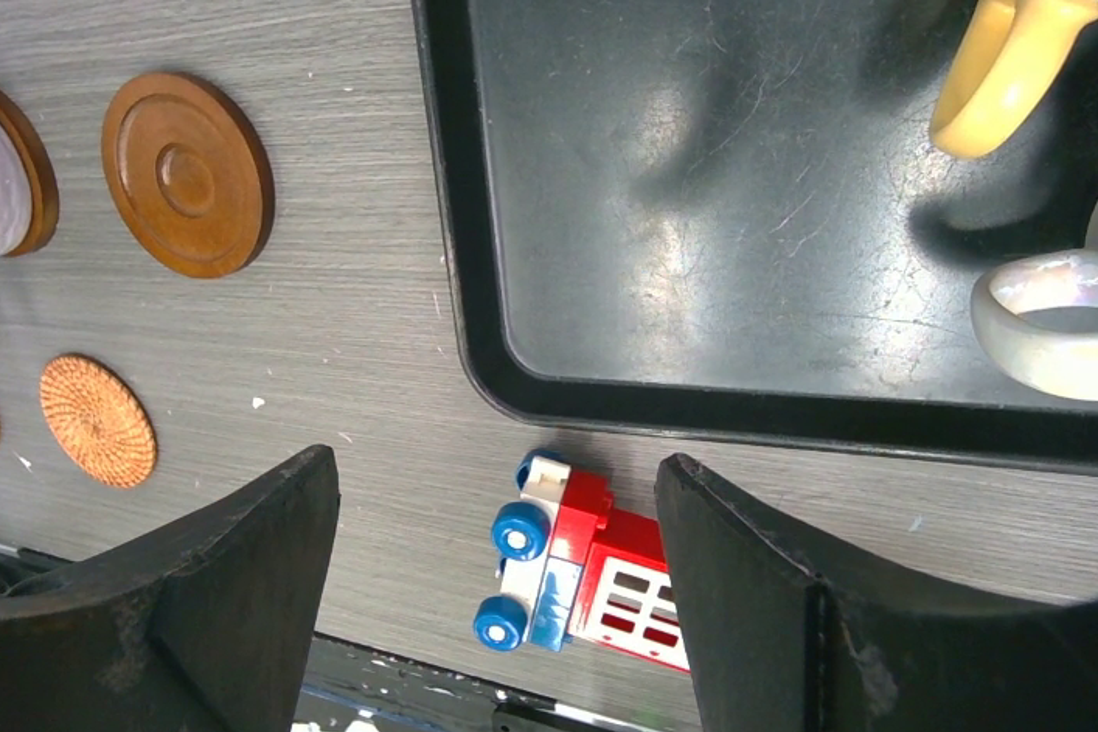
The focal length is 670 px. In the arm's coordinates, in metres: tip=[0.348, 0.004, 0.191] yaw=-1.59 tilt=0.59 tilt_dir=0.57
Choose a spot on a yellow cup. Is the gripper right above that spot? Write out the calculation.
Yellow cup: pixel (1027, 58)
Where the gripper would land: (638, 279)
Offset right in the picture: about 0.101 m
Offset up in the picture: about 0.085 m
Picture right, in the arm's axes = (cos(yaw), sin(yaw)) = (cos(-1.59), sin(-1.59)) = (-0.019, -1.000)
Picture up, in the arm's axes = (-sin(yaw), cos(yaw)) = (1.000, -0.019)
Move = offset right * picture right + offset up * picture up = 0.101 * (-0.019, -1.000) + 0.085 * (1.000, -0.019) = (0.083, -0.103) m
Goal = tip + move = (0.348, 0.004) + (0.083, -0.103) = (0.431, -0.099) m
Distance to move = sqrt(0.083^2 + (-0.103)^2) = 0.132 m
Lined up (within 0.02 m)? 0.132 >= 0.02, so no
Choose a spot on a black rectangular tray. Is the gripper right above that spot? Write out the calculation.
Black rectangular tray: pixel (724, 241)
Where the gripper would land: (638, 279)
Offset right in the picture: about 0.036 m
Offset up in the picture: about 0.020 m
Picture right, in the arm's axes = (cos(yaw), sin(yaw)) = (cos(-1.59), sin(-1.59)) = (-0.019, -1.000)
Picture up, in the arm's axes = (-sin(yaw), cos(yaw)) = (1.000, -0.019)
Move = offset right * picture right + offset up * picture up = 0.036 * (-0.019, -1.000) + 0.020 * (1.000, -0.019) = (0.019, -0.036) m
Goal = tip + move = (0.348, 0.004) + (0.019, -0.036) = (0.367, -0.032) m
Distance to move = sqrt(0.019^2 + (-0.036)^2) = 0.041 m
Lined up (within 0.02 m)? 0.041 >= 0.02, so no
